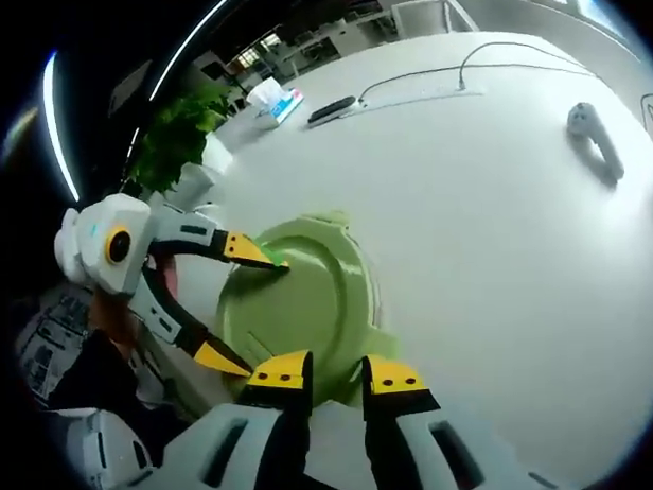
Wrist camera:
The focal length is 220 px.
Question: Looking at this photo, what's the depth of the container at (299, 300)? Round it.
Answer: 7in.

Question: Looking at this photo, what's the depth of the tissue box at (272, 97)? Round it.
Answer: 22in.

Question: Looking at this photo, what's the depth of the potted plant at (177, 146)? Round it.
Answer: 18in.

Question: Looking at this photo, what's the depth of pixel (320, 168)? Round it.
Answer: 14in.

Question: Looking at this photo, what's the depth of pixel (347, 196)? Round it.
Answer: 12in.

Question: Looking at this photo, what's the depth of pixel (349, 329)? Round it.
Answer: 5in.

